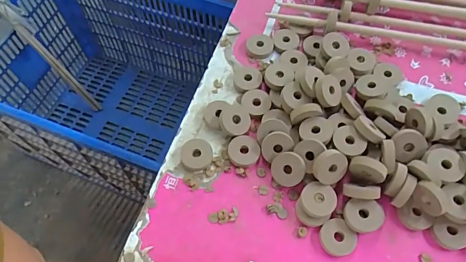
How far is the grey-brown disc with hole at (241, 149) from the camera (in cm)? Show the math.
Edges: (227, 151), (260, 151)
Real size ≈ 3.6 cm
Size in pixels = 260 - 227 = 33 px
Focal length ≈ 340 px
Distance = focal length × real size / size in pixels = 340 × 3.6 / 33 = 37.1 cm
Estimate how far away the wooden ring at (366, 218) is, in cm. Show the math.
Edges: (343, 215), (384, 215)
Real size ≈ 4.1 cm
Size in pixels = 384 - 343 = 41 px
Distance = focal length × real size / size in pixels = 340 × 4.1 / 41 = 34.0 cm
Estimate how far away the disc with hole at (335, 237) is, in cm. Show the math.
Edges: (338, 217), (338, 256)
Real size ≈ 3.8 cm
Size in pixels = 256 - 217 = 39 px
Distance = focal length × real size / size in pixels = 340 × 3.8 / 39 = 33.1 cm
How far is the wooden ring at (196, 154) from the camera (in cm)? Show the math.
Edges: (180, 154), (213, 154)
Real size ≈ 3.6 cm
Size in pixels = 213 - 180 = 33 px
Distance = focal length × real size / size in pixels = 340 × 3.6 / 33 = 37.1 cm
